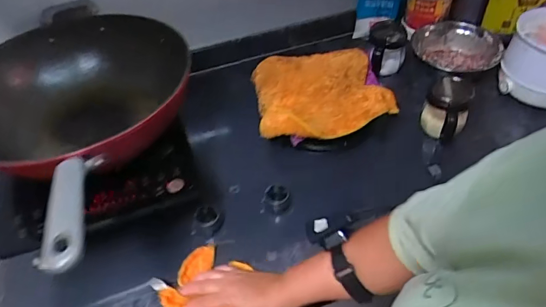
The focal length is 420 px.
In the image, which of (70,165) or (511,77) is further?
(511,77)

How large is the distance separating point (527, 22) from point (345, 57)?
0.334 meters

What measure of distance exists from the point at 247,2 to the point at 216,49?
0.175m

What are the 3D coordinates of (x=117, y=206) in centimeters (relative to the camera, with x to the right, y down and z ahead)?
(-22.1, 7.6, 59.3)

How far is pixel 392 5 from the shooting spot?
925mm

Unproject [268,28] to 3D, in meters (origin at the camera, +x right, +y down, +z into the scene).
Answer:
(-0.009, -0.269, 0.895)

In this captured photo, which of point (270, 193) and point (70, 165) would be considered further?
point (270, 193)

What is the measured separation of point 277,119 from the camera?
2.365 feet

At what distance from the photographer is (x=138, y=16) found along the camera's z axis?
74.4 cm

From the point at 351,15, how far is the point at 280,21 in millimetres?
175

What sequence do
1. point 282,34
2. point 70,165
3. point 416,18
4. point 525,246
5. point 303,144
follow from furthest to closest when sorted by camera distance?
point 282,34
point 416,18
point 303,144
point 70,165
point 525,246

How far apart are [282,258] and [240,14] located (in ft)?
1.531

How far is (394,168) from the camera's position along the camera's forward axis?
93.2cm

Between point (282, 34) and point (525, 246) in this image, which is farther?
point (282, 34)

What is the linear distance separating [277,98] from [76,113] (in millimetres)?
339

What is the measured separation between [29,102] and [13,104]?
0.025 meters

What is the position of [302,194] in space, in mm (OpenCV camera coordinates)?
(66, 92, 937)

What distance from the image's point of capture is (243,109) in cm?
108.3

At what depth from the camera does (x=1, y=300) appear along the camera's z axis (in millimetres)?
620

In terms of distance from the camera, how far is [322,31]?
955 millimetres

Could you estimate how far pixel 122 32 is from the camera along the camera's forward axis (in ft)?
2.330

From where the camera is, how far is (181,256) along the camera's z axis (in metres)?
0.717

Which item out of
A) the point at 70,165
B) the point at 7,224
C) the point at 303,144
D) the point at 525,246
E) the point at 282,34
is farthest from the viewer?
the point at 282,34
